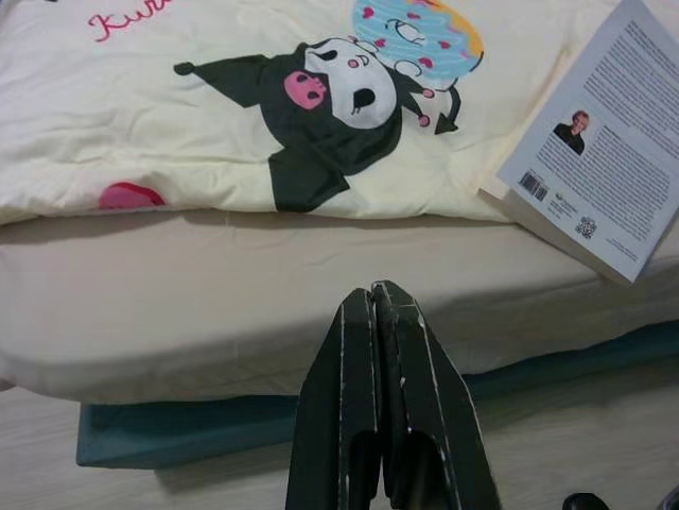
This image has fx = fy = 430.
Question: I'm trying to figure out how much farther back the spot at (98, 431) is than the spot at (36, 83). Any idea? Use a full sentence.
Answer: Measured from the camera, the spot at (98, 431) sits behind the spot at (36, 83) by 0.078m.

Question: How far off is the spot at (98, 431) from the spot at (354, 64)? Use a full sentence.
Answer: The 3D distance between the spot at (354, 64) and the spot at (98, 431) comes to 0.466m.

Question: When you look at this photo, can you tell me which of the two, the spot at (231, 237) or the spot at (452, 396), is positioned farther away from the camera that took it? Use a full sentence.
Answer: Ranking the spot at (231, 237) and the spot at (452, 396) by depth, the farther comes out as the spot at (231, 237).

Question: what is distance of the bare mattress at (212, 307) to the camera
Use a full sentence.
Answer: The bare mattress at (212, 307) has a depth from the camera of 0.353m.

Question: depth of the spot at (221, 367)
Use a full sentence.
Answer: Along the camera's viewing axis, the spot at (221, 367) is 0.364m out.

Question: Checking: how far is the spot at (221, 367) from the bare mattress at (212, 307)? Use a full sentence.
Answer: A string stretched from the spot at (221, 367) to the bare mattress at (212, 307) would measure 0.052m.

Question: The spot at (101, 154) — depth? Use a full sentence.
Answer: Relative to the camera, the spot at (101, 154) sits at a depth of 0.364m.

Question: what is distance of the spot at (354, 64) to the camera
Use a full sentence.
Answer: The spot at (354, 64) has a depth from the camera of 0.395m.

